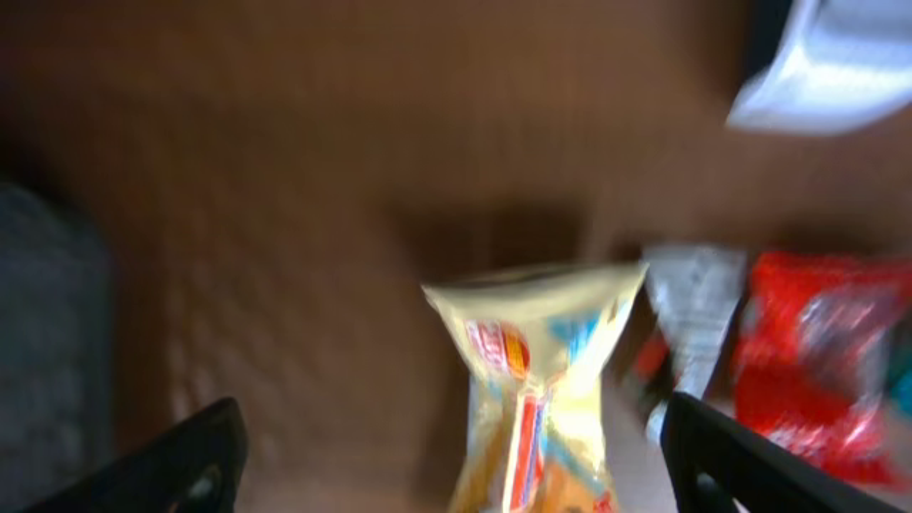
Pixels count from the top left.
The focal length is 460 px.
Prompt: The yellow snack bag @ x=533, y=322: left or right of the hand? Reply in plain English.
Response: To bring the tool in line with the yellow snack bag @ x=533, y=322, nudge it right.

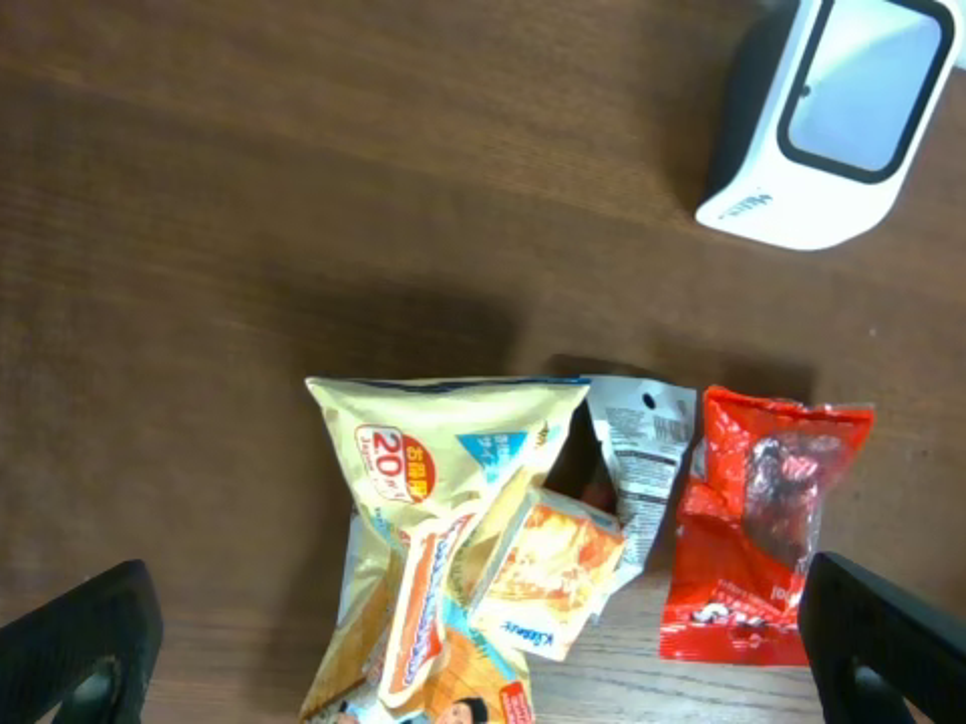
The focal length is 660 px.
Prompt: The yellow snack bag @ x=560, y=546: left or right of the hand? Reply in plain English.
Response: To bring the tool in line with the yellow snack bag @ x=560, y=546, nudge it right.

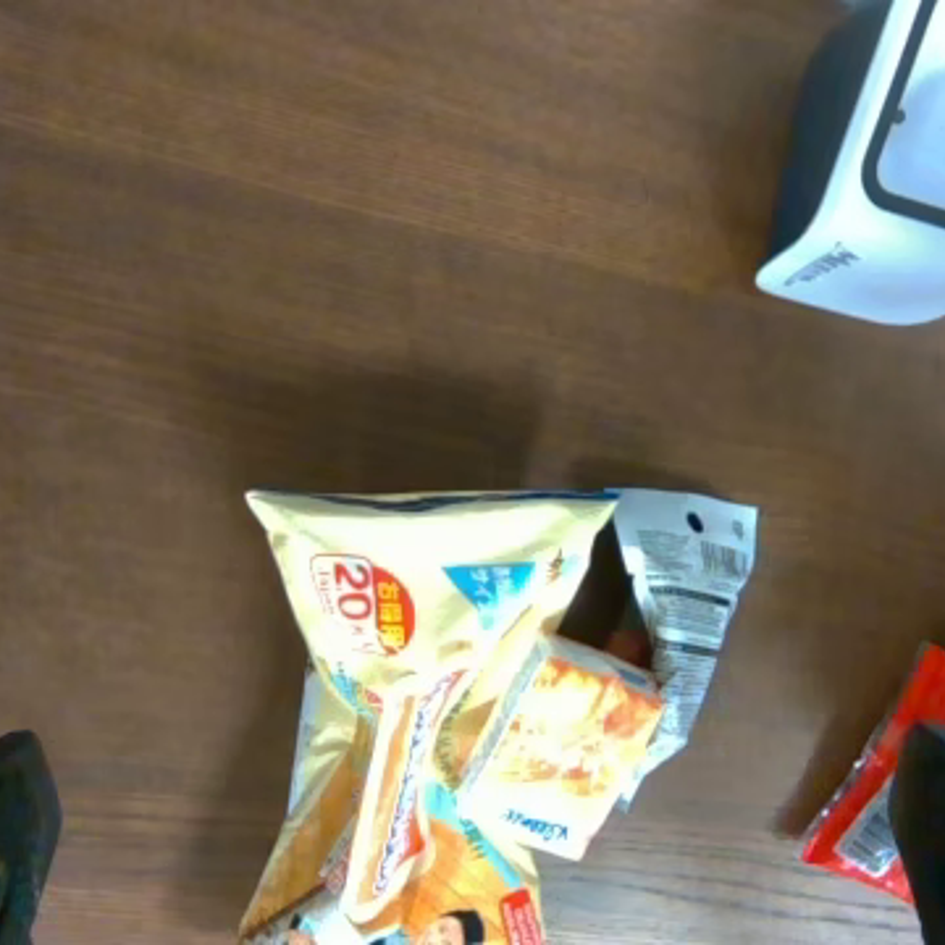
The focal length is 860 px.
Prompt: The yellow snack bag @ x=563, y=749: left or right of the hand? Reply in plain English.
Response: To bring the tool in line with the yellow snack bag @ x=563, y=749, nudge it right.

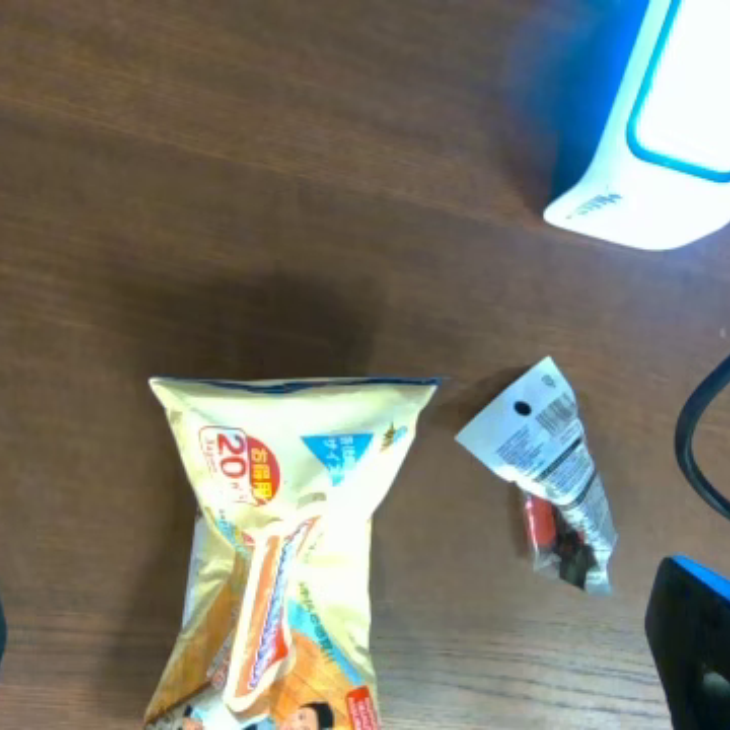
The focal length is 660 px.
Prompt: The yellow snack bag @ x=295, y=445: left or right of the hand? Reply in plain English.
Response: To bring the tool in line with the yellow snack bag @ x=295, y=445, nudge it left.

